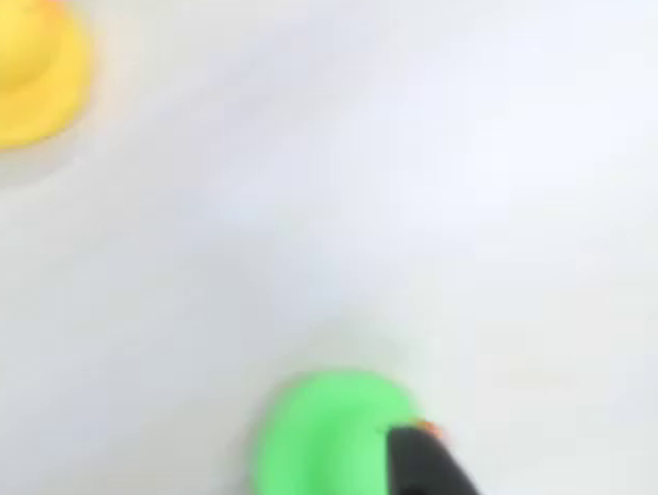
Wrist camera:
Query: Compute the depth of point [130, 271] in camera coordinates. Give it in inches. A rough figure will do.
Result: roughly 10 in
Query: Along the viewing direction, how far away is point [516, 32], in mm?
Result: roughly 286 mm
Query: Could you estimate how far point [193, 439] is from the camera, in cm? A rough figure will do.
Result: roughly 25 cm
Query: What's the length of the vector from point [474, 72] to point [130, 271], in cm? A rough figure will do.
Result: roughly 15 cm
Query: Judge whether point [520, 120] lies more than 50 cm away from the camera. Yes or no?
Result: no
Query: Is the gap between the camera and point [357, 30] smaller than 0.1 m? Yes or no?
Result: no
